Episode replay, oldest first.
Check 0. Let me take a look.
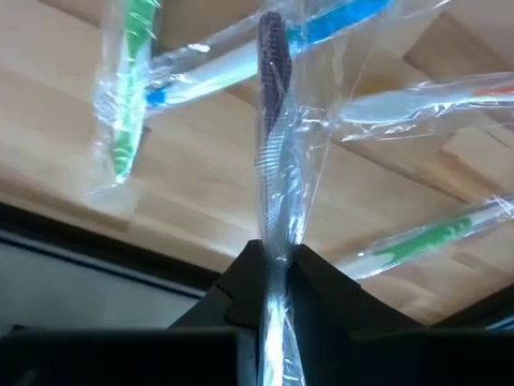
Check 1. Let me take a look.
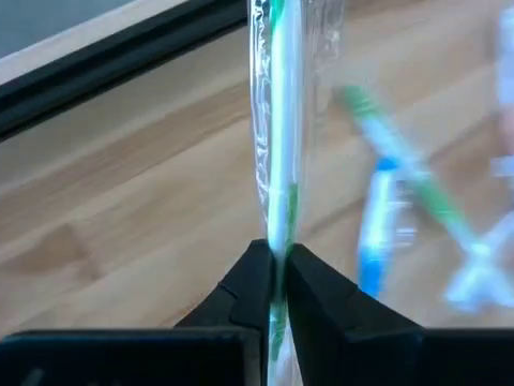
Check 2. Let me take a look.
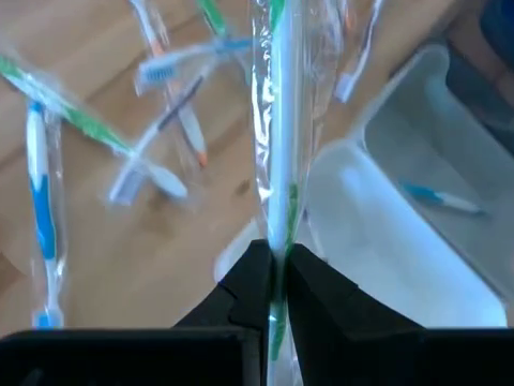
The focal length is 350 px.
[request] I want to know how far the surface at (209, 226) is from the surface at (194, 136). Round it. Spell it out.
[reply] Eight centimetres.
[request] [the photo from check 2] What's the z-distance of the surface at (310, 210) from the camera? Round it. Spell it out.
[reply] Thirty-one centimetres.
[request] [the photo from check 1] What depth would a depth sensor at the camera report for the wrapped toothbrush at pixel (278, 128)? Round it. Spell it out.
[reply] Nine centimetres.
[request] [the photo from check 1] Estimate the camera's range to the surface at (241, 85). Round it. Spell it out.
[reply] Twenty-two centimetres.
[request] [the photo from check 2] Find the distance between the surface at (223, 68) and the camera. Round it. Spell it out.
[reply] Thirty-two centimetres.
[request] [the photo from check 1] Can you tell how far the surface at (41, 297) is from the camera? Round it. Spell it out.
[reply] Twenty centimetres.
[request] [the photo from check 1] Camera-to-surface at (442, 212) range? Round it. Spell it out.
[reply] Twenty-four centimetres.
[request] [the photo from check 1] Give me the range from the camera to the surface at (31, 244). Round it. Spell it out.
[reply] Twenty centimetres.
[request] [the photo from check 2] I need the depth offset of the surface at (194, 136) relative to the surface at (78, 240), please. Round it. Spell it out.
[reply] Four centimetres.
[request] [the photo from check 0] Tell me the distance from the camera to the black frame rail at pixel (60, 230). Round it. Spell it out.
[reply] Twenty-two centimetres.
